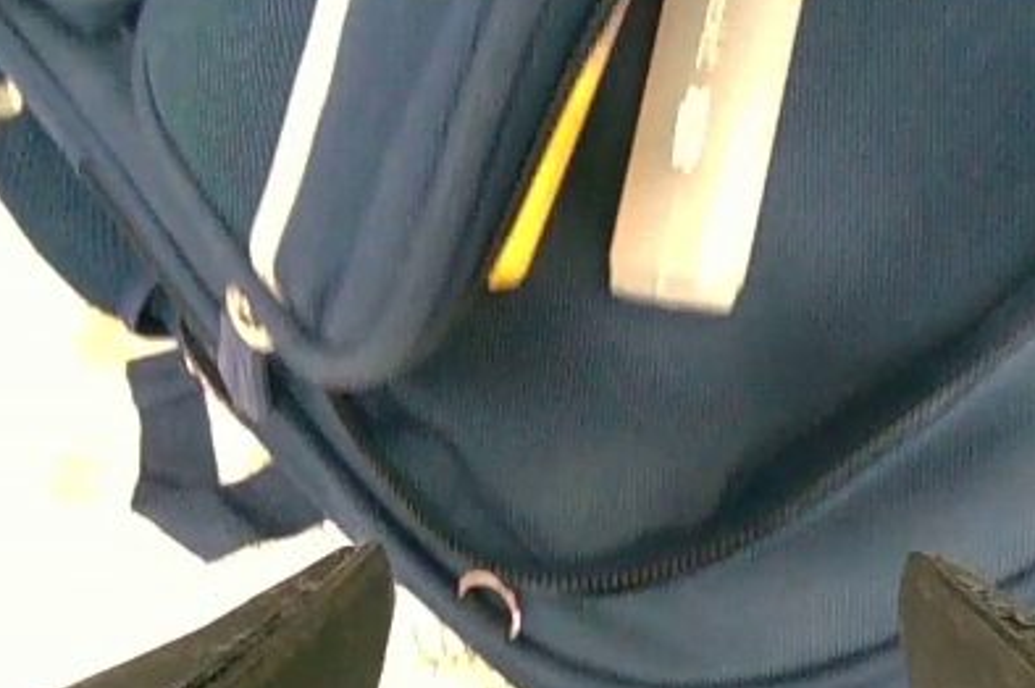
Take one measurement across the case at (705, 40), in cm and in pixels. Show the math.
Real span ≈ 2.2 cm
Endpoints: (658, 30), (789, 58)
Span in pixels = √((789 − 658)² + (58 − 30)²) = 134 px
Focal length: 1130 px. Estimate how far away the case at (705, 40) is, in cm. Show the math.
Depth = focal length × real span ÷ span in pixels = 1130 × 2.2 ÷ 134 = 18.6 cm
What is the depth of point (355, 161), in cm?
14.8
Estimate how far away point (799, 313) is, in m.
0.194
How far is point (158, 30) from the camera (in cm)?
22.1
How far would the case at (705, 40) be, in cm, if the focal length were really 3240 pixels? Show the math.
Depth = focal length × real span ÷ span in pixels = 3240 × 2.2 ÷ 134 = 53.2 cm
